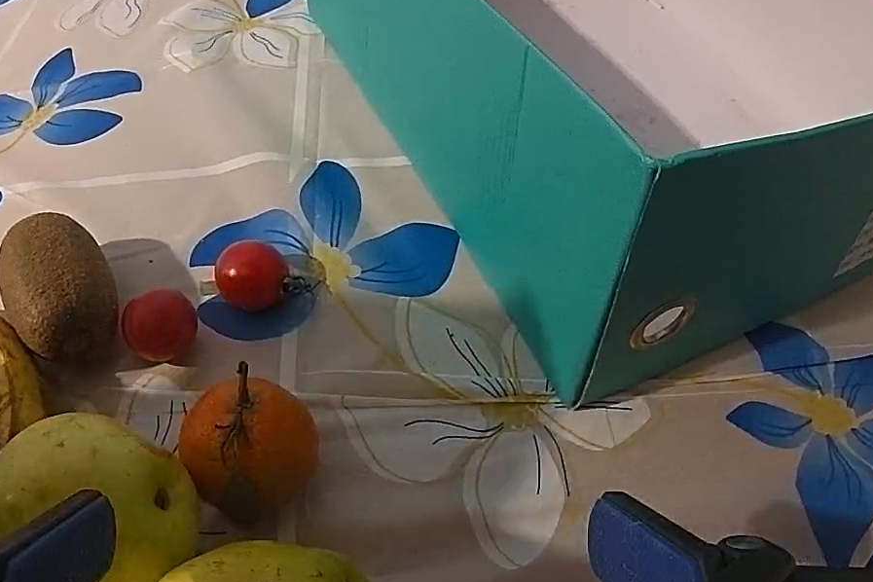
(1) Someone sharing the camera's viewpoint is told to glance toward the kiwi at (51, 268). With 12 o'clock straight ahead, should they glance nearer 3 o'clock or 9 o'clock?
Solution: 9 o'clock
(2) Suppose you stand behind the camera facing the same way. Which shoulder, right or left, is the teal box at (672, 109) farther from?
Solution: left
